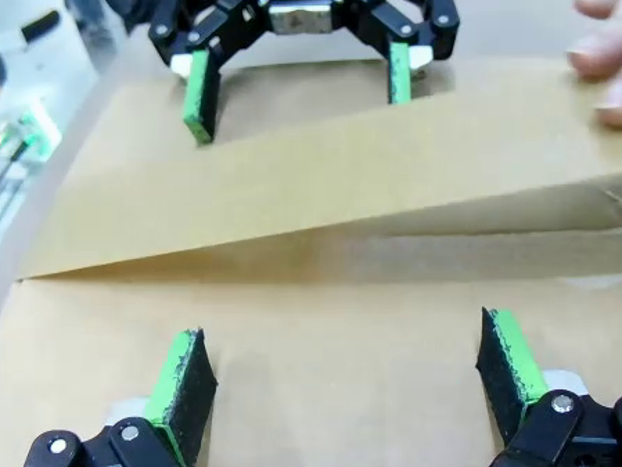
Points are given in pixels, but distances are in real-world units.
Work out how far the spot at pixel column 137, row 320 is from the spot at pixel column 236, row 6. Reply in plain English. -> It comes to 0.153 m.
What's the depth to the spot at pixel column 380, row 250? Reply in plain English. -> That's 0.182 m.
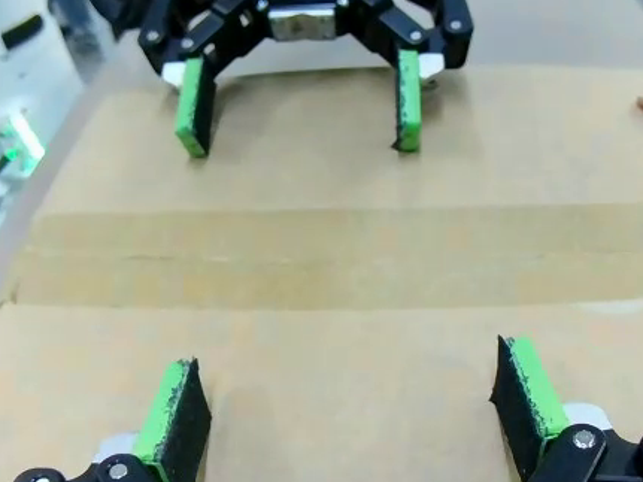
Work out how far the spot at pixel column 418, row 318 is from the spot at pixel column 0, row 49. Reply in plain English. -> It comes to 0.565 m.
What's the depth to the spot at pixel column 0, row 49? Reply in plain English. -> That's 0.507 m.
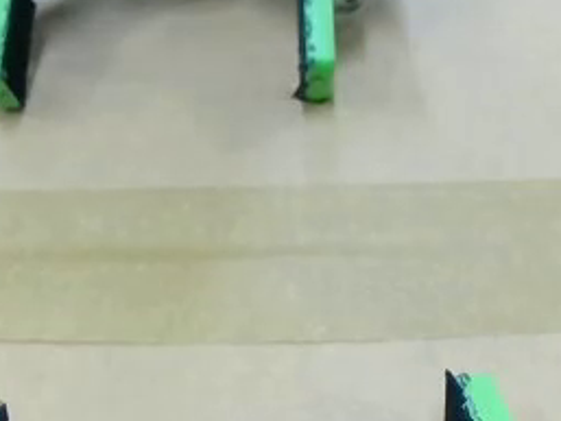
Work out how far the spot at pixel column 118, row 219 is from the spot at pixel column 352, row 267. Reply in plain English. -> It comes to 0.056 m.
What's the depth to the spot at pixel column 514, row 337? Reply in plain English. -> That's 0.162 m.
